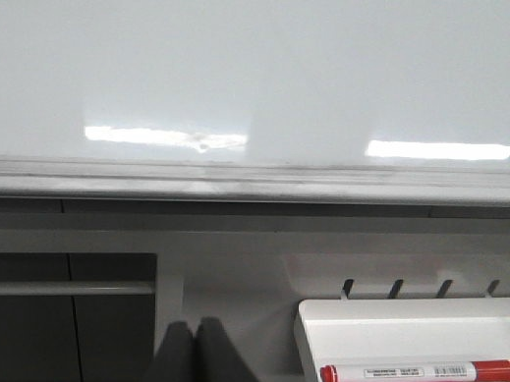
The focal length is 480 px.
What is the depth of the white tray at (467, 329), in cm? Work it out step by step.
Real span ≈ 13.1 cm
Edges: (302, 361), (486, 359)
Apparent span = √((486 - 302)² + (361 - 359)²) = 184 px
Distance from the camera = focal length × real span / apparent span = 480 × 13.1 / 184 = 34.2 cm
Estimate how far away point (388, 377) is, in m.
0.338
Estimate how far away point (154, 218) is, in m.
0.270
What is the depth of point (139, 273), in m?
0.344
